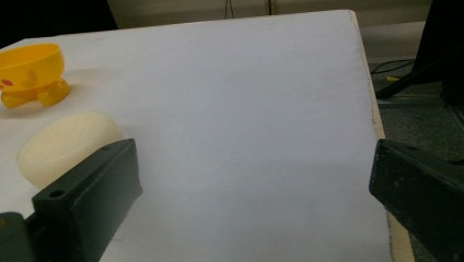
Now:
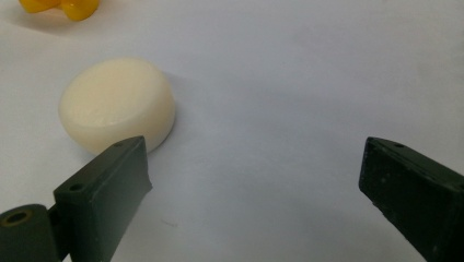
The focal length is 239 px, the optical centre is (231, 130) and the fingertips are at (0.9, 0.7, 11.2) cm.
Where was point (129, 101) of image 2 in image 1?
[79, 137]
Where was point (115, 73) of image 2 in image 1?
[70, 122]
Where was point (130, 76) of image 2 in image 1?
[82, 121]
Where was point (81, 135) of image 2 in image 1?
[34, 172]
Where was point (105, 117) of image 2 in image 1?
[57, 152]
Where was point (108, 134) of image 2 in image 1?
[59, 165]
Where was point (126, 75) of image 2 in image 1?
[79, 122]
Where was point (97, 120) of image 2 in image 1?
[50, 156]
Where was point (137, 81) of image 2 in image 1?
[87, 123]
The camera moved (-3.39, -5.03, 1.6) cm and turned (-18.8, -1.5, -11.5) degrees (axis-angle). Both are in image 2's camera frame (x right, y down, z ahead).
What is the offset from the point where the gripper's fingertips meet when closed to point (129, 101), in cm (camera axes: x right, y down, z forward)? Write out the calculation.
Match in image 1: (79, 137)
Lens distortion: small
With the camera's turn undone = (79, 137) rotated by (18.8, 1.5, 11.5) degrees = (88, 25)
Shift in y = 25 - 101 = -76 px
Pixels from centre = 25 - 130 = -105 px
Depth = (focal length * move down - pixels from centre * move ahead) / shift = (239 * (-5.03) - (-105) * 1.6) / (-76) = (-1202.17 - (-168)) / (-76) = -1034.17 / (-76) = 13.6 cm
Right of the camera = (x - centre x) * depth / focal length = (129 - 231) * 13.6 / 239 = -5.8 cm
Down from the camera = (y - centre y) * depth / focal length = (101 - 130) * 13.6 / 239 = -1.7 cm
Offset = (right, down, depth) - fingertips = (-5.8, -1.7, 13.6) - (0.9, 0.7, 11.2) = (-6.7, -2.4, 2.4) cm
Would closing now pinch that exact spot? no
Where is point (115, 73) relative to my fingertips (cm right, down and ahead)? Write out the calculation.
Match in image 1: (70, 122)
Lens distortion: small
With the camera's turn undone = (70, 122) rotated by (18.8, 1.5, 11.5) degrees = (78, 6)
Shift in y = 6 - 73 = -67 px
Pixels from centre = 6 - 130 = -124 px
Depth = (focal length * move down - pixels from centre * move ahead) / shift = (239 * (-5.03) - (-124) * 1.6) / (-67) = (-1202.17 - (-198.4)) / (-67) = -1003.77 / (-67) = 15.0 cm
Right of the camera = (x - centre x) * depth / focal length = (115 - 231) * 15.0 / 239 = -7.3 cm
Down from the camera = (y - centre y) * depth / focal length = (73 - 130) * 15.0 / 239 = -3.6 cm
Offset = (right, down, depth) - fingertips = (-7.3, -3.6, 15.0) - (0.9, 0.7, 11.2) = (-8.2, -4.3, 3.8) cm
Would closing now pinch that exact spot? no
